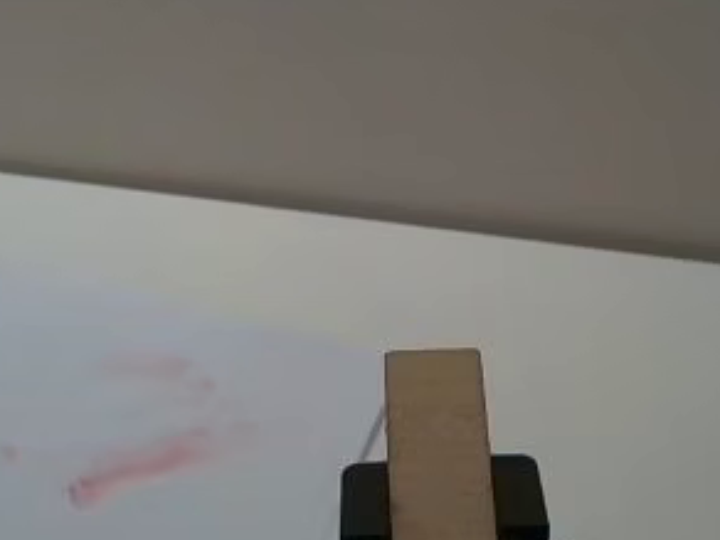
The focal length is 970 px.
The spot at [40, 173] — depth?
That's 20.3 in.

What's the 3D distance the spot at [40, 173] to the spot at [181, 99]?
approx 4.4 in

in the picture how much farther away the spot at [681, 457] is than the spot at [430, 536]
Around 7.5 in deeper.

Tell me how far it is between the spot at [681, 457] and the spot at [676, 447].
Looks like 0.2 in.

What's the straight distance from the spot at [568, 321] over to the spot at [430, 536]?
Somewhere around 10.0 in.

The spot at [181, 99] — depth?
Approximately 17.8 in.

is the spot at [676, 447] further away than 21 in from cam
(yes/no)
no

